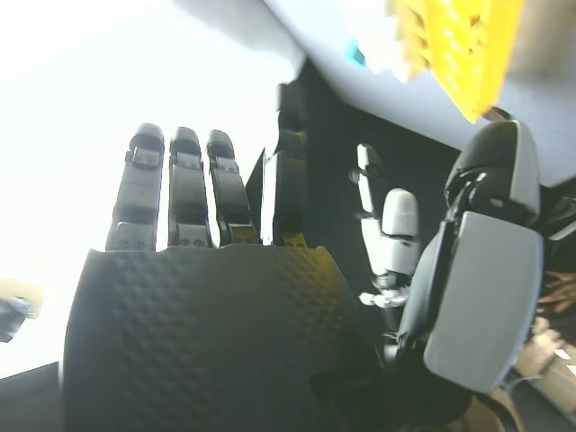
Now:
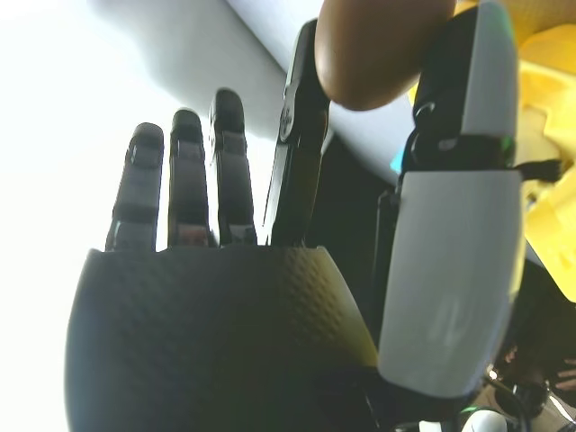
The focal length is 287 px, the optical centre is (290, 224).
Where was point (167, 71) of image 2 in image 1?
out of view
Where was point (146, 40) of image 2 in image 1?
out of view
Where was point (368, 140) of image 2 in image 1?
[331, 52]
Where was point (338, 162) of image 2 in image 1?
[315, 90]
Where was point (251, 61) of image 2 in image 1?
out of view
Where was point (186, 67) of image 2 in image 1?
out of view
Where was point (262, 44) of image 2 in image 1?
out of view
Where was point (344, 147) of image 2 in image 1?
[318, 75]
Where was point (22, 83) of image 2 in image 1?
out of view
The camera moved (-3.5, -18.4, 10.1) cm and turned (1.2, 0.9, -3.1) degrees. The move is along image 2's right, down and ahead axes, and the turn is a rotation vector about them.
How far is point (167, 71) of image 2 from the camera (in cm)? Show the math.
Same point in image 1: out of view, so can't triangulate
Depth by eye ≈ 26.5 cm
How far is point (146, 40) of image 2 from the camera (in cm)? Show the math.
Same point in image 1: out of view, so can't triangulate
Depth by eye ≈ 23.9 cm
